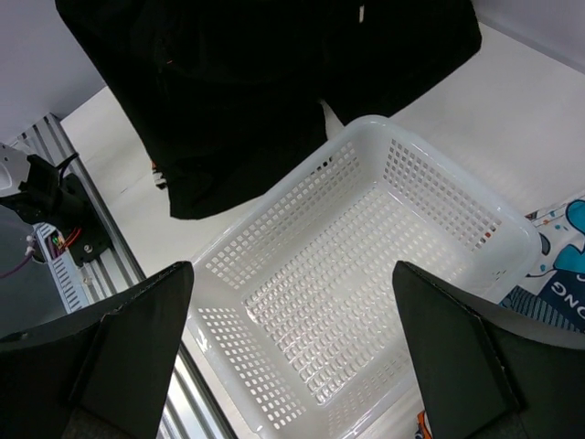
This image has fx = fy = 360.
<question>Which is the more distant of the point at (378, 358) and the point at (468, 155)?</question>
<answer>point at (468, 155)</answer>
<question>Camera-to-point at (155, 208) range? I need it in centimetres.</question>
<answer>62.2</answer>
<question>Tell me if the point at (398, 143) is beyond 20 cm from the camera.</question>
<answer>Yes.</answer>
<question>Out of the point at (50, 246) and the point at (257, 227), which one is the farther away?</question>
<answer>point at (50, 246)</answer>
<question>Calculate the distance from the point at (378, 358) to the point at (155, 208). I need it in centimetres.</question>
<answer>43.7</answer>
